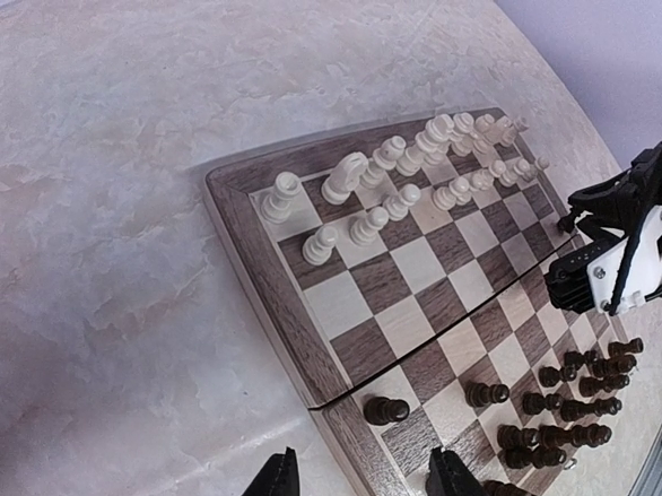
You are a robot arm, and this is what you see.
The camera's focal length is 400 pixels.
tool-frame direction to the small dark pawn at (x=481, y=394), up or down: Down.
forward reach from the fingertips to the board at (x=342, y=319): 119 mm.
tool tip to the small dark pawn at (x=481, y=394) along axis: 110 mm.
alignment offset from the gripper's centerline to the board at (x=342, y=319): Left 9 mm, then down 30 mm.
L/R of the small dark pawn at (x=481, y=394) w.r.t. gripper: Right.
